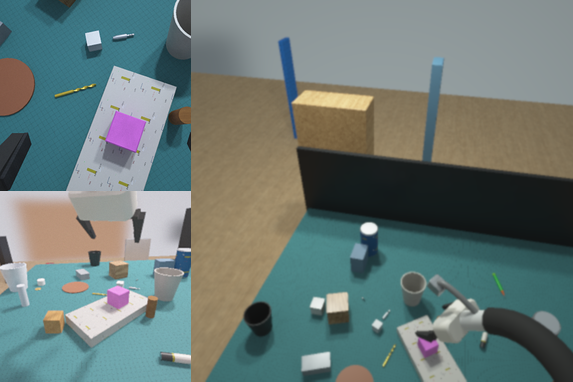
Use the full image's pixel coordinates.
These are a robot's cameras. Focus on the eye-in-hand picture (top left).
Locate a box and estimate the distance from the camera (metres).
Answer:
[113,165], 0.274 metres

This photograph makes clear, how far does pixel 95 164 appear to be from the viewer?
277 mm

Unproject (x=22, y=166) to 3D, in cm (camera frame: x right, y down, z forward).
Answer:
(-11.9, 11.7, 31.6)

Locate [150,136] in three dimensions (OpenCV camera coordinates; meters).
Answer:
(0.084, 0.062, 0.275)

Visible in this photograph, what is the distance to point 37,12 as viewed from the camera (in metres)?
0.36

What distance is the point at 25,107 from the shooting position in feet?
1.09

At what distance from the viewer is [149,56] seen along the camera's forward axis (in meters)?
0.32

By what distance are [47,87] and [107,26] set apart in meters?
0.15

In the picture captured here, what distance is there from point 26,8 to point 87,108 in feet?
0.75

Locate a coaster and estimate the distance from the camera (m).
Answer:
[5, 87], 0.341 m

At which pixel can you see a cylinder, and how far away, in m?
(182,116), 0.246 m

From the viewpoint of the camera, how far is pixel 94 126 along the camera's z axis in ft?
0.94

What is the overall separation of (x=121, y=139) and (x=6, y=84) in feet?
0.75

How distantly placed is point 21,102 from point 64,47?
122 millimetres

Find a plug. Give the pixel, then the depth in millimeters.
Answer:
(122, 36), 328 millimeters

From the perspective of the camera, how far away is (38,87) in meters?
0.34

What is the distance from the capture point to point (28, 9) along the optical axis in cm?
36.9

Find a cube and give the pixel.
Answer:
(125, 131)

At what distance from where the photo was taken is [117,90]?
294mm
